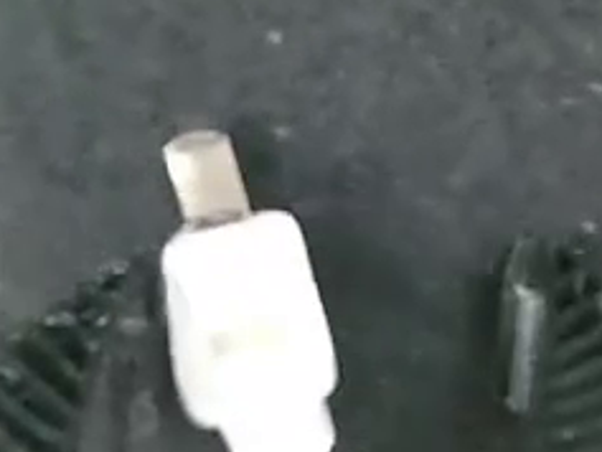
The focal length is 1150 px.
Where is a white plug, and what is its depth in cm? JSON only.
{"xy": [252, 349], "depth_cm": 11.1}
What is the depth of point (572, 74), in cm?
11.3
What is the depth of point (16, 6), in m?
0.110
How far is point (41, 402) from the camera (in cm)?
10.3
